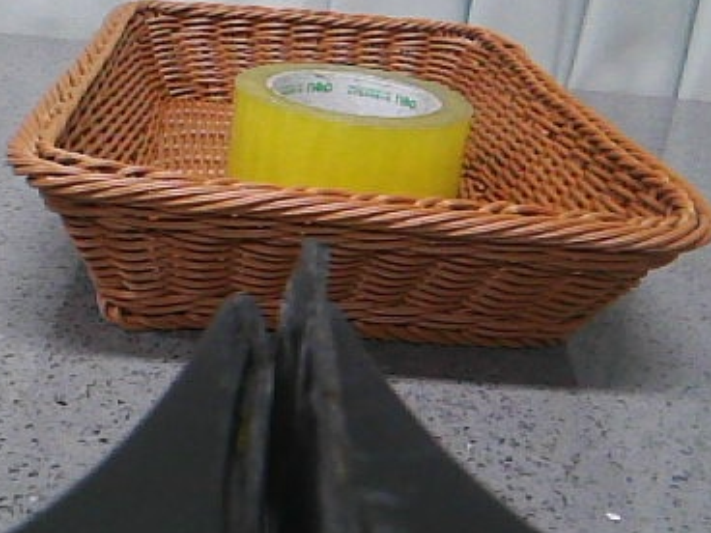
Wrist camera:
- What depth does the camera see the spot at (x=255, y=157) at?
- approximately 16.0 in
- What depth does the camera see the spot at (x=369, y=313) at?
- approximately 13.3 in
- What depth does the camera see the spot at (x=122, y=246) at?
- approximately 12.0 in
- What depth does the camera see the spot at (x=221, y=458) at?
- approximately 3.2 in
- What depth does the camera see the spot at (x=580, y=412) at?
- approximately 13.0 in
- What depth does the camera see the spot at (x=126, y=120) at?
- approximately 18.2 in
